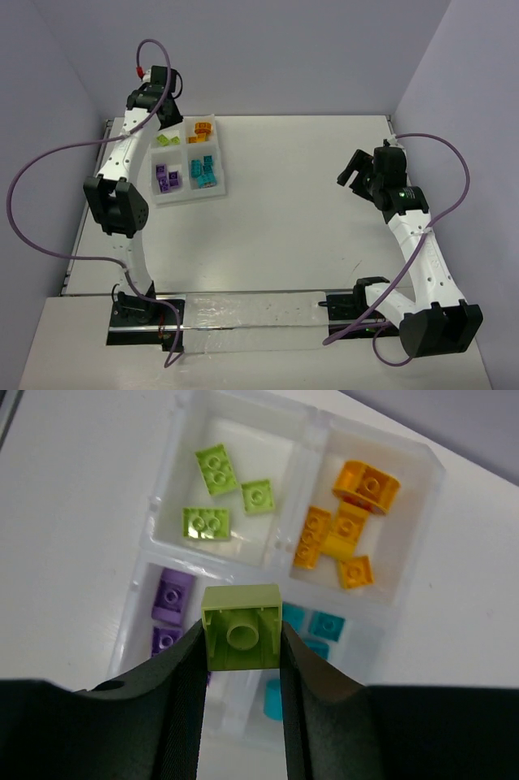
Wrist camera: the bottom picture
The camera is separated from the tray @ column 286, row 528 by 27.7 cm.
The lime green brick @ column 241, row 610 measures 3.2 cm across.
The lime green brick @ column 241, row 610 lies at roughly 13.1 cm from the camera.
